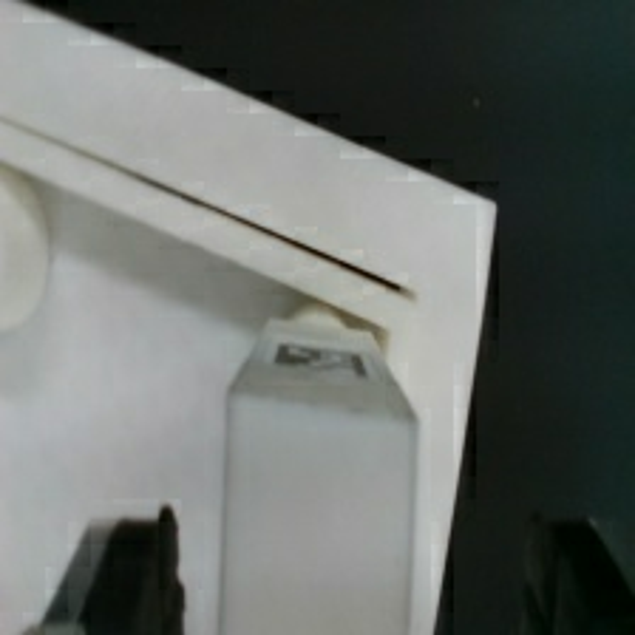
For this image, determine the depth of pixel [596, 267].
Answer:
From the viewpoint of this photo, pixel [596, 267] is 0.163 metres away.
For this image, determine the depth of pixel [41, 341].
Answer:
From the viewpoint of this photo, pixel [41, 341] is 0.158 metres away.
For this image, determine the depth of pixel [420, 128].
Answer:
From the viewpoint of this photo, pixel [420, 128] is 0.159 metres away.
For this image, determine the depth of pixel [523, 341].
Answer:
From the viewpoint of this photo, pixel [523, 341] is 0.164 metres away.
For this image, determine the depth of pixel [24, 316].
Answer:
From the viewpoint of this photo, pixel [24, 316] is 0.153 metres away.
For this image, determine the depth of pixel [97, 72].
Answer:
From the viewpoint of this photo, pixel [97, 72] is 0.129 metres away.
